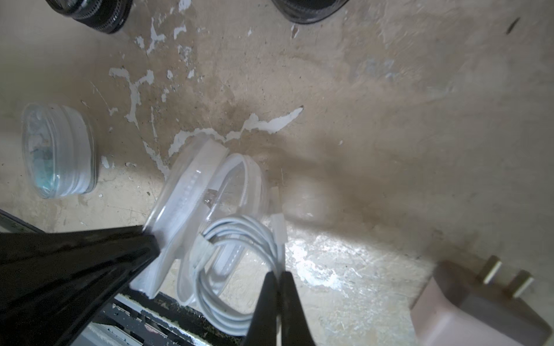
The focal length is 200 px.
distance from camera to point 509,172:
0.11 metres
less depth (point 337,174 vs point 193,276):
Point 193,276
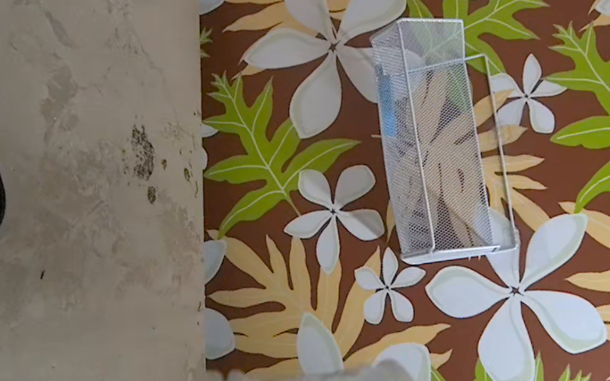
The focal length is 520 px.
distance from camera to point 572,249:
0.66 metres
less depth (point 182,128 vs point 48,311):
Point 48,311
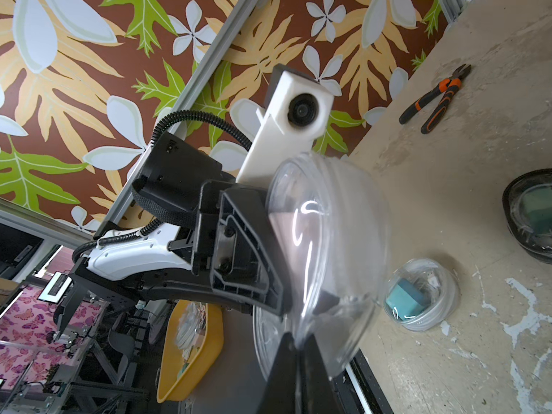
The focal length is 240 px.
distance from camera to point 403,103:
0.59 metres
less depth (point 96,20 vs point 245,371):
Point 96,20
